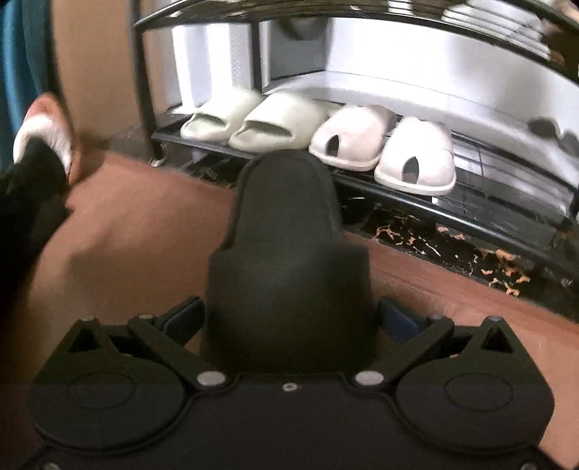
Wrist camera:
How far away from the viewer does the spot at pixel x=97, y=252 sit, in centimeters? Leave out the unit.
26.4
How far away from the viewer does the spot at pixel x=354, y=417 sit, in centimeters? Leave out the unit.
4.4
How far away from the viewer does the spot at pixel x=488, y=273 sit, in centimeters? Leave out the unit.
23.3
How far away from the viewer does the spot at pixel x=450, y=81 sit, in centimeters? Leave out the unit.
108.8
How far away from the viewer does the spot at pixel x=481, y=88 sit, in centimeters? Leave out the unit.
100.4
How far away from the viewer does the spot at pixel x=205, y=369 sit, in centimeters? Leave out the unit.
5.9
